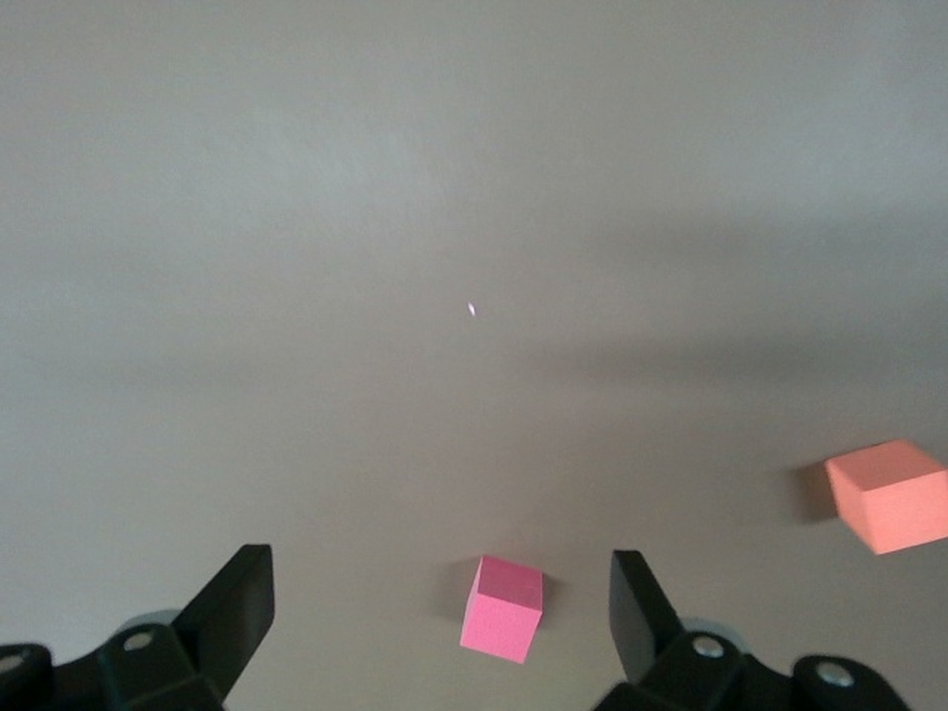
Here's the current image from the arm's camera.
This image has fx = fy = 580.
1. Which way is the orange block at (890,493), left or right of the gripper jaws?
right
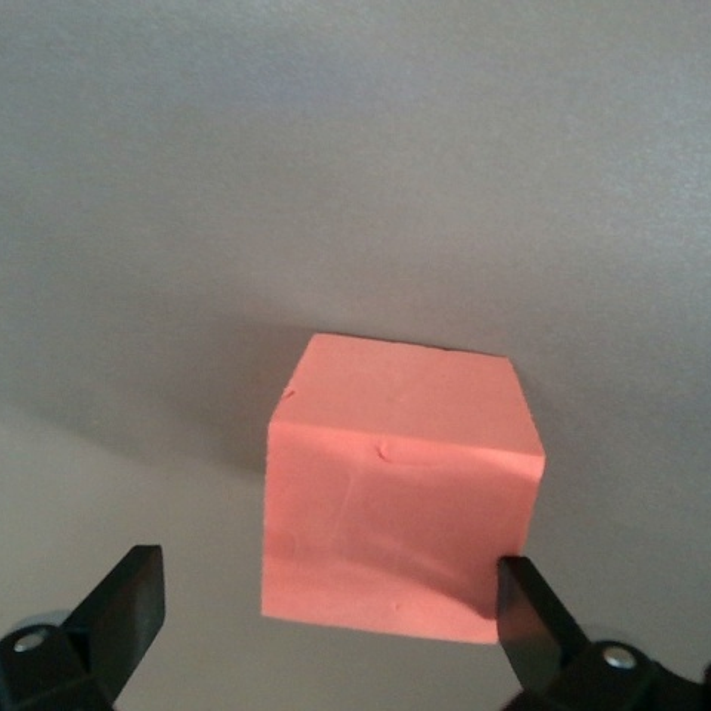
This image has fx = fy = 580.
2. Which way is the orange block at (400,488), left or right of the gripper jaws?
right
